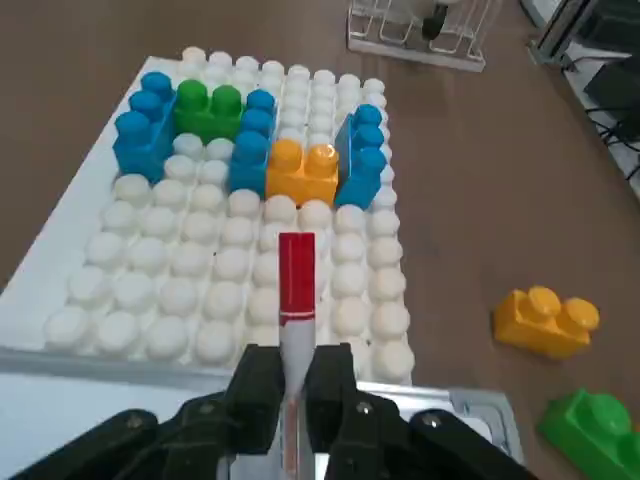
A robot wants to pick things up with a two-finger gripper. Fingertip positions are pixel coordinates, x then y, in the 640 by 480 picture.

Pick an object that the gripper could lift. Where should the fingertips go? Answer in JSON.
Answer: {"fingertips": [[507, 286], [581, 359]]}

